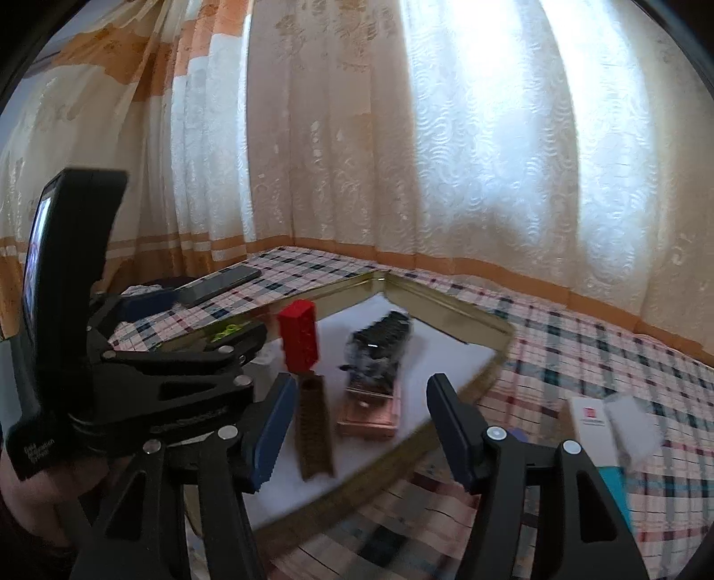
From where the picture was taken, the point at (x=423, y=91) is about 315 mm away.
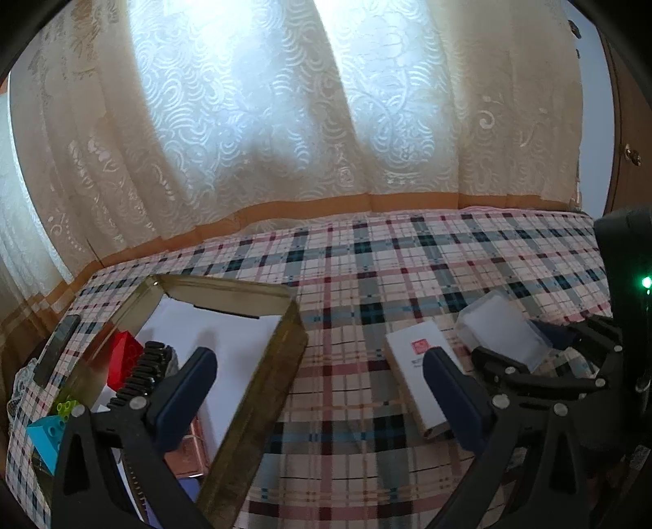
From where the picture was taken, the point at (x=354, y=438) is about 136 mm away.
